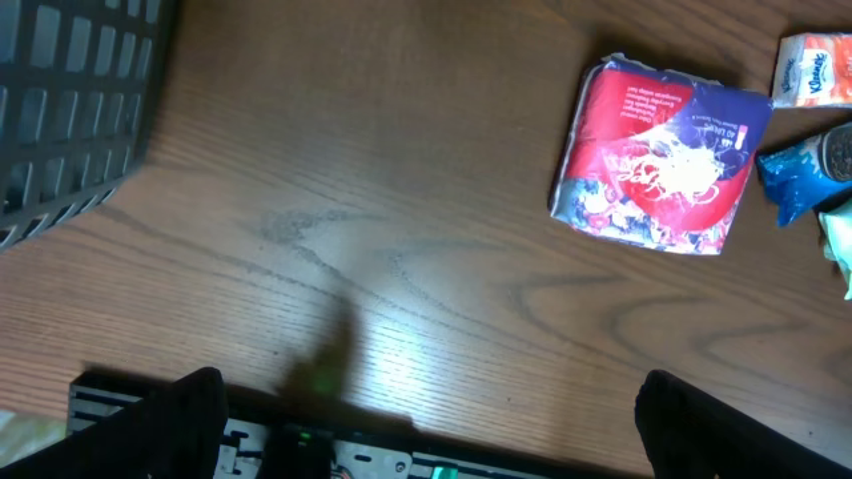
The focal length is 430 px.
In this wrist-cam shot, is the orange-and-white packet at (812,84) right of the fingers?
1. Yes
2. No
1. Yes
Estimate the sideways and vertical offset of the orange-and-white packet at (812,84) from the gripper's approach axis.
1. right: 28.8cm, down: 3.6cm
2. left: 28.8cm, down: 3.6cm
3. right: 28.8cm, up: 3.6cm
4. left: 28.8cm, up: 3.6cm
3. right: 28.8cm, up: 3.6cm
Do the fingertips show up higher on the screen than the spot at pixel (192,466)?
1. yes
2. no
1. yes
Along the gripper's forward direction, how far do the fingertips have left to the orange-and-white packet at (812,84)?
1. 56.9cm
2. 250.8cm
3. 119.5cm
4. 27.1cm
4. 27.1cm
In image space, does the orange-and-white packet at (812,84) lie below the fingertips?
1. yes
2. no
2. no
